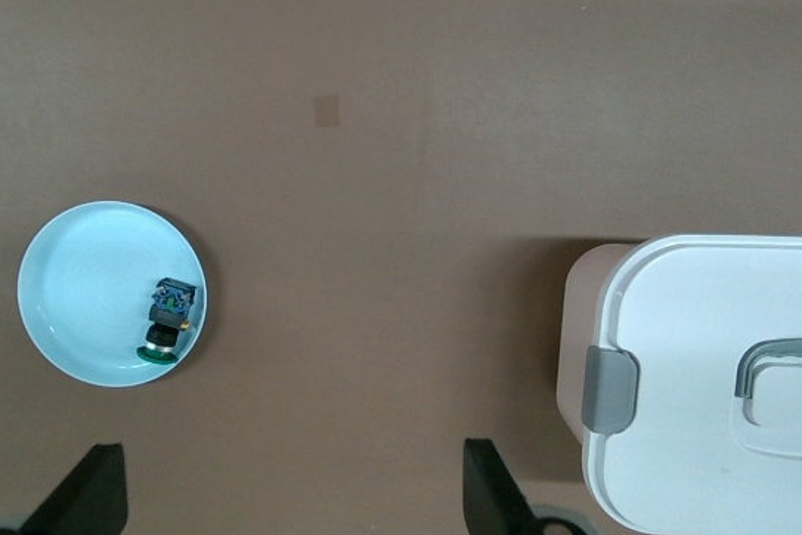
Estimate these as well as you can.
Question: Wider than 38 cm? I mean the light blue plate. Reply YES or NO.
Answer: NO

